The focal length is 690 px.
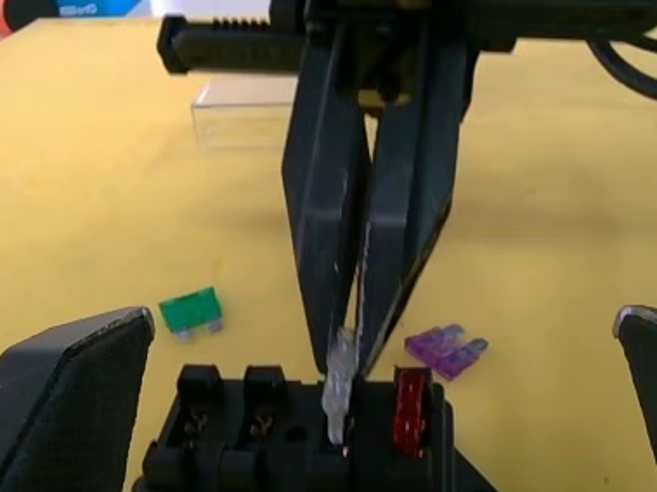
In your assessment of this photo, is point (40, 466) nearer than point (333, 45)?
Yes

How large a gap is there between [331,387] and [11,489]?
0.247 feet

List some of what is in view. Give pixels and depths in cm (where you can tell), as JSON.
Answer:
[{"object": "purple fuse", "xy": [444, 352], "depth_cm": 18.9}, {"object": "green fuse", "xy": [191, 314], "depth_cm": 21.5}, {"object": "pale grey fuse", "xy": [338, 375], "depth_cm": 12.8}, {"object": "red fuse", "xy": [411, 409], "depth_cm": 13.1}, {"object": "clear cover", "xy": [243, 111]}]

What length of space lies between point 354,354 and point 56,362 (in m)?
0.065

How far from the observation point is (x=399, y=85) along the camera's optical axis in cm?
14.4

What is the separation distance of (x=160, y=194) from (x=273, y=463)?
180 millimetres

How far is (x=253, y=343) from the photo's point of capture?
20.2 cm

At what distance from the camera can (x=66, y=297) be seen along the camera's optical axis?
233 millimetres

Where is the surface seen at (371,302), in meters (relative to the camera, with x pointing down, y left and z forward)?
(0.010, -0.008, 0.125)

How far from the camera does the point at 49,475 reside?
0.066 m

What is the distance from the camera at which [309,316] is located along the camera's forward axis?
129 mm

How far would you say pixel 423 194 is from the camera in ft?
0.424

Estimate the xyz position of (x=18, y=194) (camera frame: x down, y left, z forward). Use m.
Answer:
(-0.023, 0.141, 0.306)

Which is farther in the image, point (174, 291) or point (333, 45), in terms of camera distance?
point (174, 291)

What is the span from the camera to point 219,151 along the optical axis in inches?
12.69

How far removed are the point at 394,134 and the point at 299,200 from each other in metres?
0.023

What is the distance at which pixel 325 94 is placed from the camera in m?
0.142
